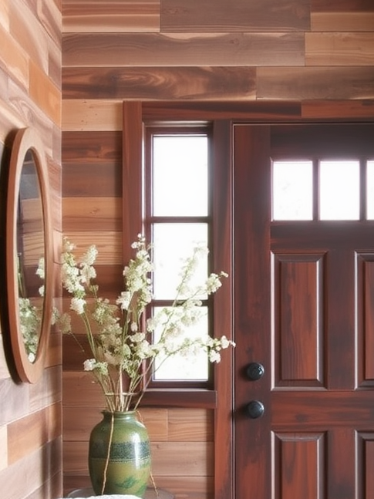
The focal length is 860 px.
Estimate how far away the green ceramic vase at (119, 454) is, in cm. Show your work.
Endpoints: (119, 411), (119, 494)
Actual span ≈ 30.5 cm
Apparent span = 494 − 411 = 83 px
Distance from the camera = focal length × actual span / apparent span = 860 × 30.5 / 83 = 316.0 cm
